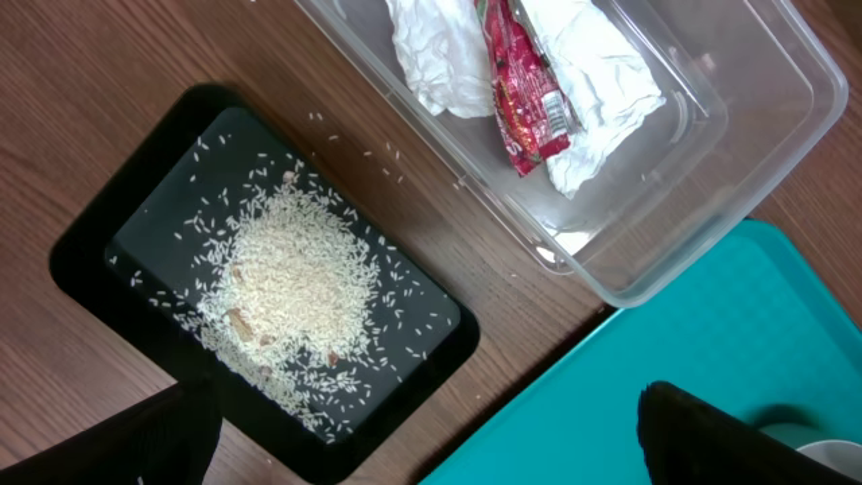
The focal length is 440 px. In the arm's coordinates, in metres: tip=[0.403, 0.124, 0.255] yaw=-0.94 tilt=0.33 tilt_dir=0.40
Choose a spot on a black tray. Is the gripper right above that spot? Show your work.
Black tray: at (210, 140)
Going straight down, the gripper lands at: (405, 240)
Offset right in the image: about -0.149 m
Offset up in the image: about 0.076 m
Image right, in the arm's axes = (cos(yaw), sin(yaw)) = (cos(-0.94), sin(-0.94)) = (0.590, -0.808)
Image up, in the arm's axes = (-sin(yaw), cos(yaw)) = (0.808, 0.590)
Move = offset right * image right + offset up * image up = -0.149 * (0.590, -0.808) + 0.076 * (0.808, 0.590) = (-0.027, 0.165) m
New position = tip + move = (0.403, 0.124) + (-0.027, 0.165) = (0.376, 0.289) m
Distance to move = sqrt((-0.027)^2 + 0.165^2) = 0.167 m
Lined up (within 0.02 m)? 0.167 >= 0.02, so no
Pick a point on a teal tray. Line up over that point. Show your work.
Teal tray: at (744, 334)
Going straight down, the gripper lands at: (405, 240)
Offset right in the image: about 0.298 m
Offset up in the image: about -0.082 m
Image right, in the arm's axes = (cos(yaw), sin(yaw)) = (cos(-0.94), sin(-0.94)) = (0.590, -0.808)
Image up, in the arm's axes = (-sin(yaw), cos(yaw)) = (0.808, 0.590)
Move = offset right * image right + offset up * image up = 0.298 * (0.590, -0.808) + (-0.082) * (0.808, 0.590) = (0.110, -0.289) m
New position = tip + move = (0.403, 0.124) + (0.110, -0.289) = (0.513, -0.165) m
Distance to move = sqrt(0.110^2 + (-0.289)^2) = 0.309 m
Lined up before moving (within 0.02 m)? 0.309 >= 0.02, so no
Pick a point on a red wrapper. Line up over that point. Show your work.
Red wrapper: at (534, 115)
Going straight down, the gripper lands at: (405, 240)
Offset right in the image: about 0.092 m
Offset up in the image: about 0.097 m
Image right, in the arm's axes = (cos(yaw), sin(yaw)) = (cos(-0.94), sin(-0.94)) = (0.590, -0.808)
Image up, in the arm's axes = (-sin(yaw), cos(yaw)) = (0.808, 0.590)
Move = offset right * image right + offset up * image up = 0.092 * (0.590, -0.808) + 0.097 * (0.808, 0.590) = (0.133, -0.017) m
New position = tip + move = (0.403, 0.124) + (0.133, -0.017) = (0.536, 0.107) m
Distance to move = sqrt(0.133^2 + (-0.017)^2) = 0.134 m
Lined up before moving (within 0.02 m)? 0.134 >= 0.02, so no
